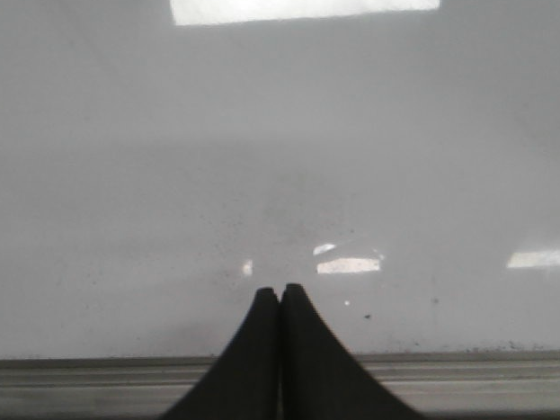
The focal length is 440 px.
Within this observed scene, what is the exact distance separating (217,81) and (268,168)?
37 millimetres

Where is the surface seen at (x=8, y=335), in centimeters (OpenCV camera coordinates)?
(-9.5, 4.4, 15.6)

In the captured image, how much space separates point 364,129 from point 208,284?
79mm

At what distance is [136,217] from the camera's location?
15.9 centimetres

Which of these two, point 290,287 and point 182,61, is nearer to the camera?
point 290,287

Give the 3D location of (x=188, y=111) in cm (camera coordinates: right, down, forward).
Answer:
(-3.3, -3.6, 16.0)

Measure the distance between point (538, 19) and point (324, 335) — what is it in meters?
0.146

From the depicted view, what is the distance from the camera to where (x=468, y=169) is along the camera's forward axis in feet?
0.521

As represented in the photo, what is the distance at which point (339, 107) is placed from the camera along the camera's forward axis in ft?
0.523

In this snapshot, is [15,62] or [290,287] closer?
[290,287]

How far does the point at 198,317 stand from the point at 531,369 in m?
0.114

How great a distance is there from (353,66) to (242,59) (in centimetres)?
4.1

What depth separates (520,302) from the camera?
156 millimetres

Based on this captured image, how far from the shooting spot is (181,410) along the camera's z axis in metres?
0.065

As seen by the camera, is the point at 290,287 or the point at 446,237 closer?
the point at 290,287

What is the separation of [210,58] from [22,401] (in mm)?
136

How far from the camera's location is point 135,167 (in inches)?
6.27

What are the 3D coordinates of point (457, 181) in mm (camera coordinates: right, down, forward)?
(64, -10, 159)

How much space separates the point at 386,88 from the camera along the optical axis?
6.28 inches

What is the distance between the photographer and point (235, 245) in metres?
0.159

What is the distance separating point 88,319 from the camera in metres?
0.157
